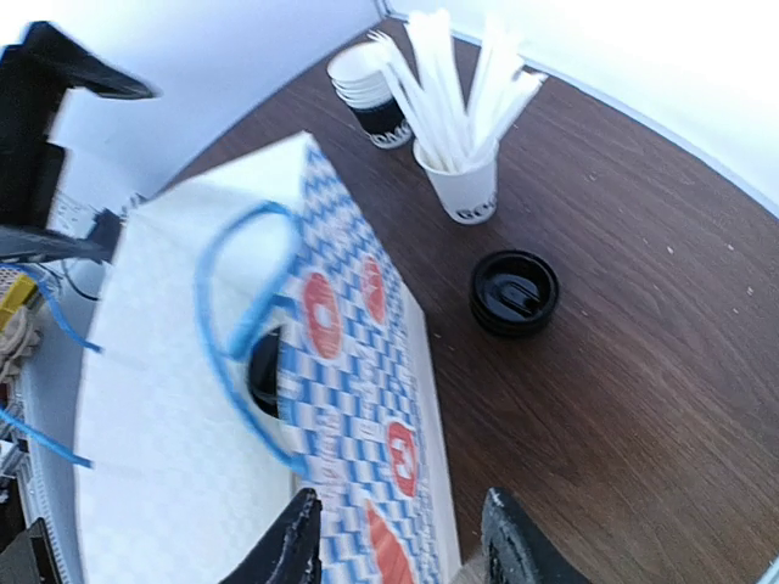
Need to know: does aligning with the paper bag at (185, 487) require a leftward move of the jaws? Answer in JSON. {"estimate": true}
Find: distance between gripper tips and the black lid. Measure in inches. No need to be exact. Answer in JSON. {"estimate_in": 14}
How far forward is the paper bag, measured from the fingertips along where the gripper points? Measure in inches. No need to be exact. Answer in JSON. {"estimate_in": 4}
